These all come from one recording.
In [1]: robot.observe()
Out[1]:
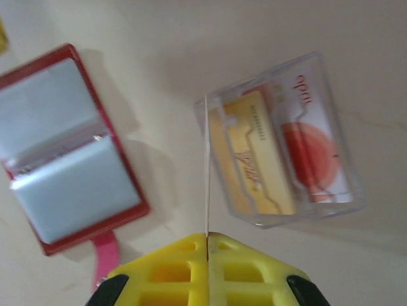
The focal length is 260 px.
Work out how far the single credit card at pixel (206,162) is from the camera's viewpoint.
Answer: 8.8 inches.
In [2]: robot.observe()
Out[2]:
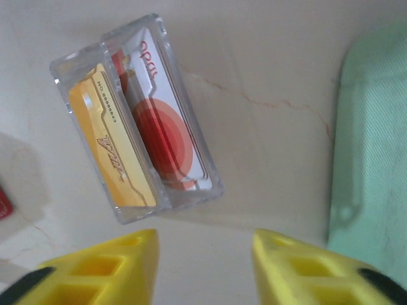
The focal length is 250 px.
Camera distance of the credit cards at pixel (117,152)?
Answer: 6.2 inches.
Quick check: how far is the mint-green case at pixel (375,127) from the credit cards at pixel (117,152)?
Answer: 6.7 inches.
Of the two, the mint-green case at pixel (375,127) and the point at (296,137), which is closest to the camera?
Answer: The mint-green case at pixel (375,127).
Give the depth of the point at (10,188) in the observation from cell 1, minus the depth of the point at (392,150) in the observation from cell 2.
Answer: 2.9 inches.
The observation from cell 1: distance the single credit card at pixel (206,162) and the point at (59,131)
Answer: 5.0 inches.
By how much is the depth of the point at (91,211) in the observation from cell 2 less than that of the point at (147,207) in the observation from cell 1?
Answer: 1.2 inches.
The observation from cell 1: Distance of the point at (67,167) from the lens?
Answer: 8.5 inches.
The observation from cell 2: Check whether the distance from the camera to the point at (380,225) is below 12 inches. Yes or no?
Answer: Yes.
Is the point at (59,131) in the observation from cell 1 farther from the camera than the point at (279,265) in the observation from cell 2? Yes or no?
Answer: Yes.
